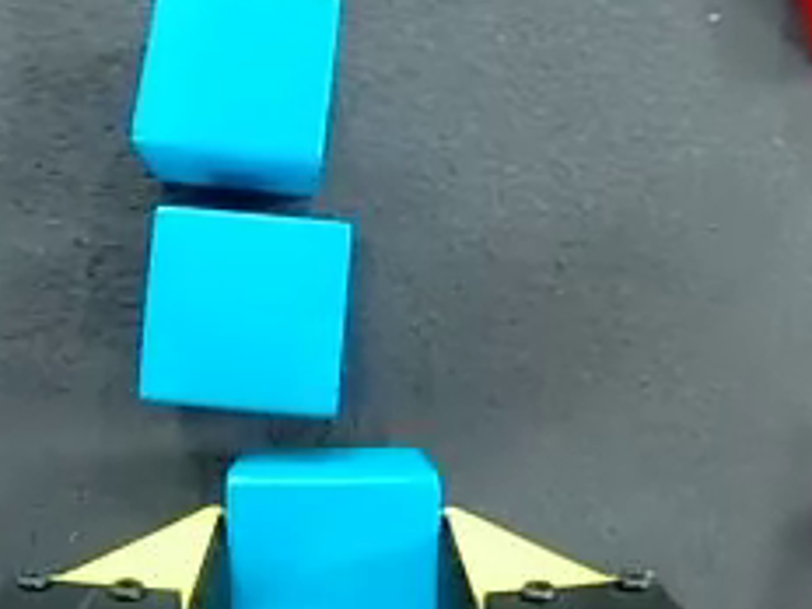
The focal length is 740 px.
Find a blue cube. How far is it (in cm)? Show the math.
Pixel: (239, 64)
Edges: (141, 74), (329, 94)
Apparent size = √((329 - 141)² + (94 - 74)²) = 189 px
Physical size ≈ 3.0 cm
Distance = focal length · physical size / apparent size = 740 · 3.0 / 189 = 11.7 cm
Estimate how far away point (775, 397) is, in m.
0.143
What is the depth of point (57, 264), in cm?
13.6
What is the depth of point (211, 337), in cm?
10.8
